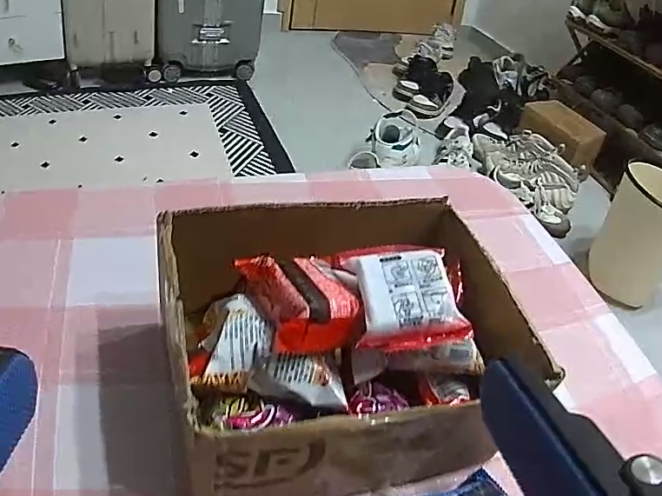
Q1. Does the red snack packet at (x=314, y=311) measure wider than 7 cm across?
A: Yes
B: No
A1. B

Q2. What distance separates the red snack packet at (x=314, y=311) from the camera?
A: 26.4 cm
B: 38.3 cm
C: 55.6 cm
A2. A

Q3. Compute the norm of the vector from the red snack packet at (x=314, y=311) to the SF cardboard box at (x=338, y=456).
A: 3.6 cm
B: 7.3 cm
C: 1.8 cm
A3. B

